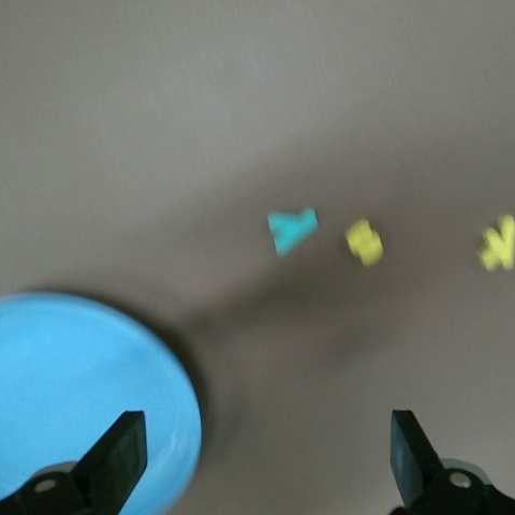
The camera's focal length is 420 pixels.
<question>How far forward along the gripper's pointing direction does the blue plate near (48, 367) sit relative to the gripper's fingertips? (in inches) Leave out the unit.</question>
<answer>5.0</answer>
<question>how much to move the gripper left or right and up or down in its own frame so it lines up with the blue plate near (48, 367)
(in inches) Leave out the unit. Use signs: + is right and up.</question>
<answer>(-6.5, -0.9)</answer>
